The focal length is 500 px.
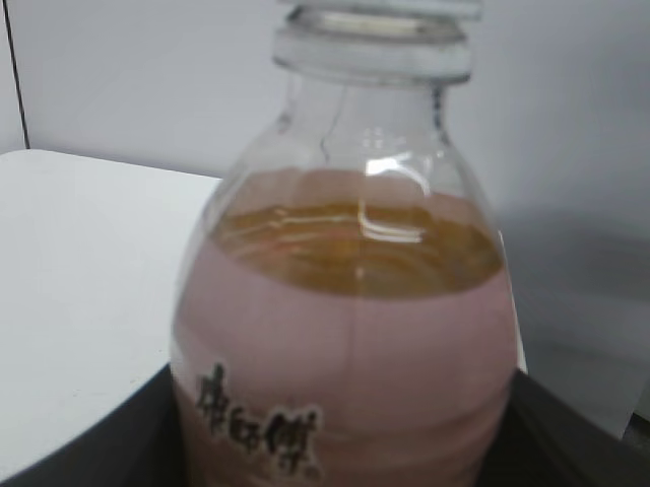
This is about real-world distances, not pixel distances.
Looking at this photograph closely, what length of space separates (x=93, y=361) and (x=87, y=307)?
6.1 centimetres

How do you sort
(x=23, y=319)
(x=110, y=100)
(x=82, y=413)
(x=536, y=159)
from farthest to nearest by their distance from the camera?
(x=110, y=100) > (x=536, y=159) > (x=23, y=319) > (x=82, y=413)

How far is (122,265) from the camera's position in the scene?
1.312ft

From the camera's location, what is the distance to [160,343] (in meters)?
0.31

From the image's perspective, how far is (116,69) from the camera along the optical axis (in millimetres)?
592

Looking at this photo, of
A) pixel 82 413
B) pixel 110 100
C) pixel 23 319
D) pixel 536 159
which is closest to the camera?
pixel 82 413

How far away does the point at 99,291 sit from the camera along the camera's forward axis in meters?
0.36

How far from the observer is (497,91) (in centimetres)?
47.0

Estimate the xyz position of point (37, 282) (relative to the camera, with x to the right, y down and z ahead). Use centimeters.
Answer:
(-20.9, 4.1, 36.5)

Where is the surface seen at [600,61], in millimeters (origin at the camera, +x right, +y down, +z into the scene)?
(238, -143, 435)

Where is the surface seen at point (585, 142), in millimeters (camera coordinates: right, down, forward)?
(240, -78, 464)

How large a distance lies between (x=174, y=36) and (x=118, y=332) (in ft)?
1.20

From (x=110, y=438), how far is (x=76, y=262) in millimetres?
367

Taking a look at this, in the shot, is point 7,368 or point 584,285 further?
point 584,285

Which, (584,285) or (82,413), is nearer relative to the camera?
(82,413)

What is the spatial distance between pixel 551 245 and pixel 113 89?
52.8cm

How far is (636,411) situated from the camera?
568 mm

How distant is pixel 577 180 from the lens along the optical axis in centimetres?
47.9

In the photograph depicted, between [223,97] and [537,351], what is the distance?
45.5cm

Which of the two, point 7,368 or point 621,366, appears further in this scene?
point 621,366

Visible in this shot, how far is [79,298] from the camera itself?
0.35m

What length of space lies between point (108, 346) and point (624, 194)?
456 mm

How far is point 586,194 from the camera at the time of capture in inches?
18.98
